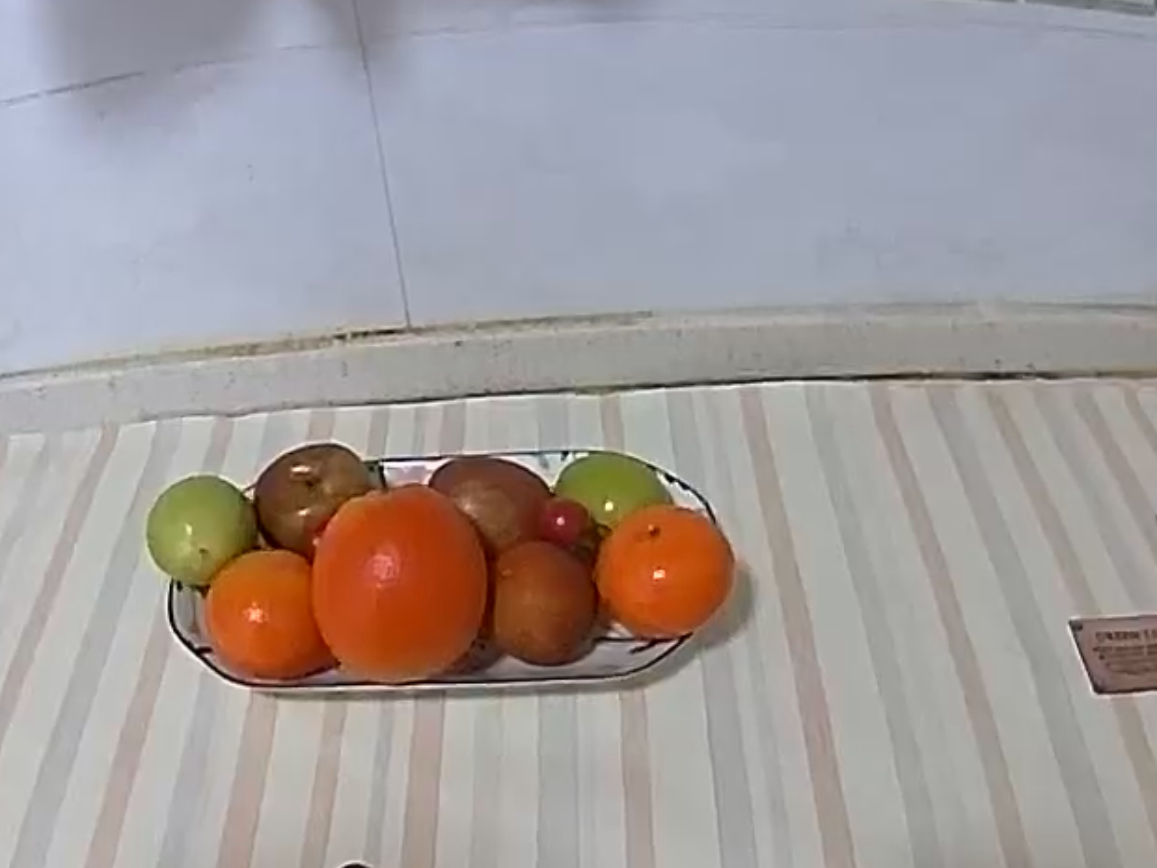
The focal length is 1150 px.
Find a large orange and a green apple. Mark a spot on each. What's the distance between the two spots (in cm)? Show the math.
Large orange: pixel (401, 565), depth: about 49.0 cm
Green apple: pixel (204, 524), depth: about 55.1 cm
Offset in the image plane: about 9.9 cm
Depth offset = 55.1 - 49.0 = 6.1 cm
Straight-line distance = sqrt(offset in the image plane^2 + depth offset^2) = sqrt(9.9^2 + 6.1^2) = 11.6 cm
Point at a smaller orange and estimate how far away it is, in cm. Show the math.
Pixel: (669, 565)
Edge pixels: (602, 602), (726, 540)
Apparent span = sqrt((726 - 602)^2 + (602 - 540)^2) = 139 px
Actual span: about 6.2 cm
Depth = focal length * actual span / apparent span = 1150 * 6.2 / 139 = 51.3 cm
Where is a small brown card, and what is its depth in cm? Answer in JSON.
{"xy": [1146, 649], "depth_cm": 50.5}
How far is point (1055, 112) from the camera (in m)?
0.545
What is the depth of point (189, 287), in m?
0.677
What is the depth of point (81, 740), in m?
0.559
